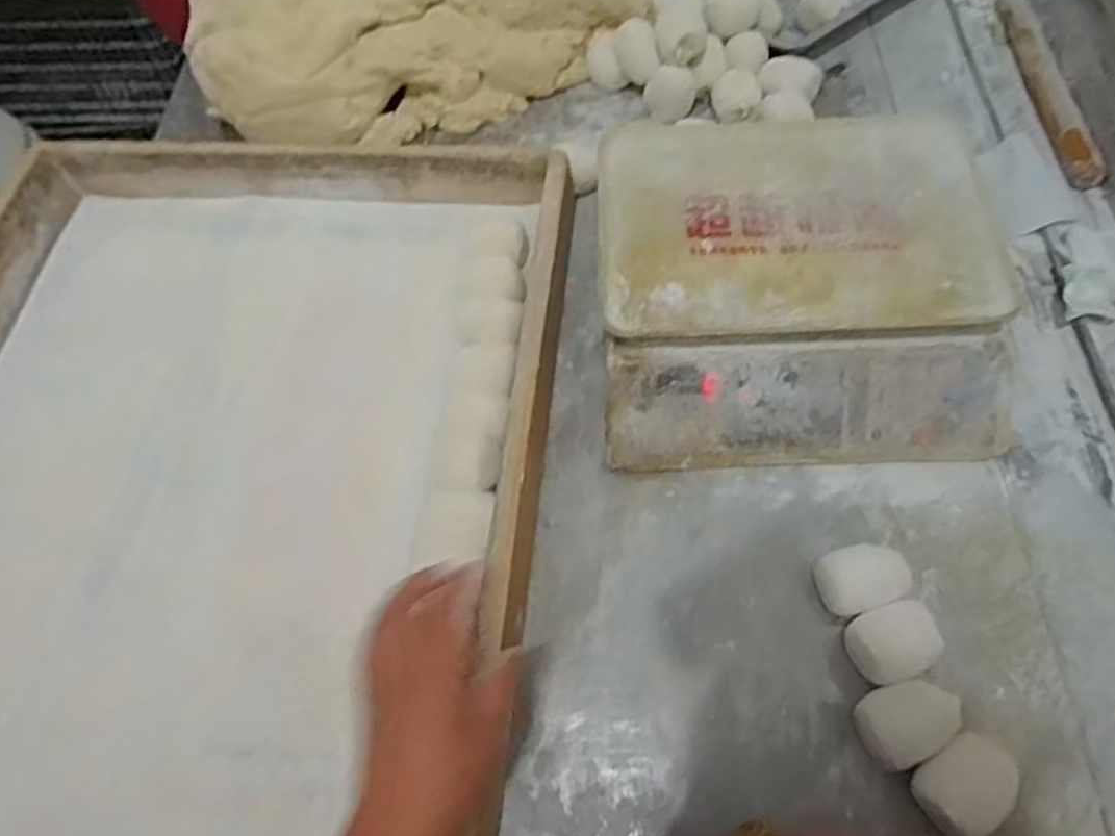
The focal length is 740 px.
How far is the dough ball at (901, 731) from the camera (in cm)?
52.2
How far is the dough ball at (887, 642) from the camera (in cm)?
54.8
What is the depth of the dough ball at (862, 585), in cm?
56.8
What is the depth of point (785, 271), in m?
0.615
